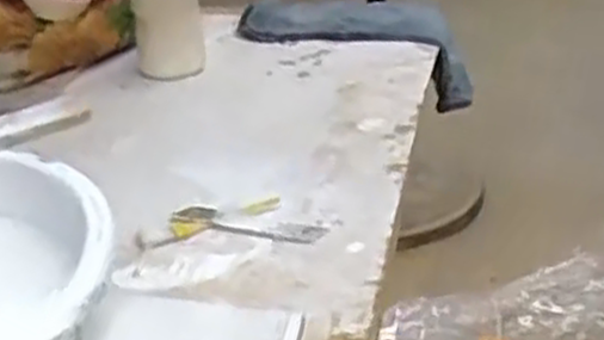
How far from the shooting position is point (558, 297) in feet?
5.11

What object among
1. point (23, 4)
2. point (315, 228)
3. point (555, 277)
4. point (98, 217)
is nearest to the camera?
point (98, 217)

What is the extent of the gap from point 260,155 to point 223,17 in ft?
1.01

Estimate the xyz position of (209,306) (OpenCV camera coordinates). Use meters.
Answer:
(-0.053, 0.078, 0.555)

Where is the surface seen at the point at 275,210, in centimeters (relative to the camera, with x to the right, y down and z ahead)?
(-1.8, 2.7, 65.5)

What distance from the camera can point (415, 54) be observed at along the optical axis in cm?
89.6

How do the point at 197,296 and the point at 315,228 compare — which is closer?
the point at 197,296

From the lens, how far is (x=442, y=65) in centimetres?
92.9

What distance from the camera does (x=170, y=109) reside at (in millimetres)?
810

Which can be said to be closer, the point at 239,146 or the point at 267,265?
the point at 267,265

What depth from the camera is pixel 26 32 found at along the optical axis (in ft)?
2.71

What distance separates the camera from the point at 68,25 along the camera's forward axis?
0.84 metres

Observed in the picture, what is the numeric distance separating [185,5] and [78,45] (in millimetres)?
106

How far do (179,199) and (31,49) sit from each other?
0.24m

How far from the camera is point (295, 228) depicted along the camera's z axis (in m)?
0.64

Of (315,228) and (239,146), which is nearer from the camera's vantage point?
(315,228)

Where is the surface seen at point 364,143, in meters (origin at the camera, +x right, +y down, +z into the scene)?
(0.048, -0.020, 0.735)

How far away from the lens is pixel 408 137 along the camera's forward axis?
725 millimetres

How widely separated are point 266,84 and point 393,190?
0.777 ft

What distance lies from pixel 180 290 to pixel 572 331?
1.09 metres

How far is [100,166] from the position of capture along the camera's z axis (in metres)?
0.75

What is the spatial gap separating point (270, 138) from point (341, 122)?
0.198 ft

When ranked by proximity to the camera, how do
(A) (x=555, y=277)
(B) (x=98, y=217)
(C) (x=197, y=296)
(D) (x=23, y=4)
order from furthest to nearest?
(A) (x=555, y=277)
(D) (x=23, y=4)
(C) (x=197, y=296)
(B) (x=98, y=217)
